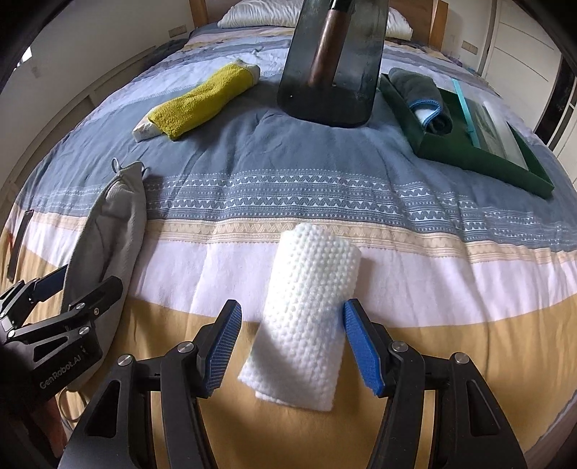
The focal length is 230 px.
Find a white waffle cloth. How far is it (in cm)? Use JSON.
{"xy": [293, 362], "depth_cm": 10.4}
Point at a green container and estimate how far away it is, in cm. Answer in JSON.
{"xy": [453, 149], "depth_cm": 18.4}
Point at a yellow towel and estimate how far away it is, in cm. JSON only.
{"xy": [191, 109], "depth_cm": 20.7}
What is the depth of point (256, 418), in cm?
10.2
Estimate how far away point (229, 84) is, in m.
0.237
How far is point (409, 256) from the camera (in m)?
0.147
